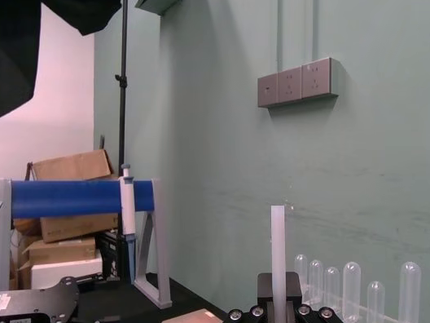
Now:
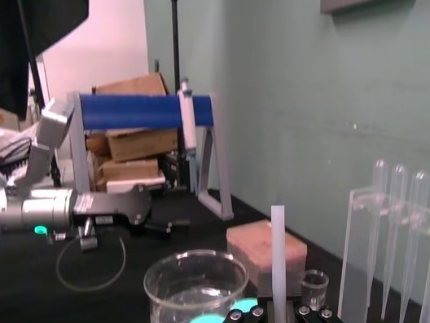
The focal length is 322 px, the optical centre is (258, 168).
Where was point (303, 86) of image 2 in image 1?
[244, 169]
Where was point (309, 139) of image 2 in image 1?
[250, 220]
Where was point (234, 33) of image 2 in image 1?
[180, 117]
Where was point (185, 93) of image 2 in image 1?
[126, 179]
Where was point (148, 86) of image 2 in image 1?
[91, 163]
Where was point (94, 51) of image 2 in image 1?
[35, 126]
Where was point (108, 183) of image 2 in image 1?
[34, 267]
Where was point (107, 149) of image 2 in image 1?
[38, 228]
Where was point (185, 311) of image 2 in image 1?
out of view
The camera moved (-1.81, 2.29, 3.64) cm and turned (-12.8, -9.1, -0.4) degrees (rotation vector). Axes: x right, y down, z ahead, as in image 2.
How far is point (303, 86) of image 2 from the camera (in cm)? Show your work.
Match in image 1: (244, 169)
Lens distortion: small
Corrected for the turn = (244, 169) rotated by (12.8, 9.1, 0.4) degrees = (296, 96)
Disparity in y = 96 - 86 = 10 px
Pixels from centre = 96 - 168 = -72 px
Depth = (focal length * move down - pixels from centre * move ahead) / disparity = (322 * 2.29 - (-72) * 3.64) / 10 = (737.38 - (-262.08)) / 10 = 999.46 / 10 = 99.9 cm
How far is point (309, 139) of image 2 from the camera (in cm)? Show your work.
Match in image 1: (250, 220)
Lens distortion: small
Corrected for the turn = (250, 220) rotated by (12.8, 9.1, 0.4) degrees = (301, 148)
Disparity in y = 148 - 139 = 9 px, too small to triangulate
Depth ~ 101.6 cm
